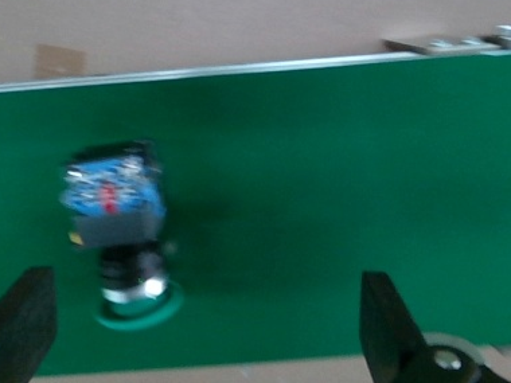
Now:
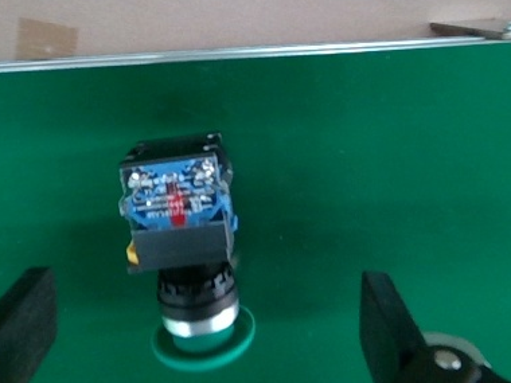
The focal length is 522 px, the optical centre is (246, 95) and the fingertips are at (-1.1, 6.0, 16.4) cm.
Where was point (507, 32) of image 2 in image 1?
[431, 48]
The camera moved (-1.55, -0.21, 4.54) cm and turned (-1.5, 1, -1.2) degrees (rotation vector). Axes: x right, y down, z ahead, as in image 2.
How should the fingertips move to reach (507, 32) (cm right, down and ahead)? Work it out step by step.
Same point in image 1: (431, 48)
Lens distortion: small
With the camera's turn undone = (431, 48) rotated by (1.5, -1, 1.2) degrees = (422, 38)
Shift in x = 422 - 507 = -85 px
Pixels from centre = 422 - 246 = 176 px
Depth = (focal length × move right - pixels from centre × move ahead) / shift = (522 × (-1.55) - 176 × 4.54) / (-85) = (-809.1 - 799.04) / (-85) = -1608.14 / (-85) = 18.9 cm
Right of the camera = (x - centre x) × depth / focal length = (507 - 246) × 18.9 / 522 = 9.4 cm
Down from the camera = (y - centre y) × depth / focal length = (32 - 95) × 18.9 / 522 = -2.3 cm
Offset = (right, down, depth) - fingertips = (9.4, -2.3, 18.9) - (-1.1, 6.0, 16.4) = (10.5, -8.3, 2.5) cm
Between the fingers? no
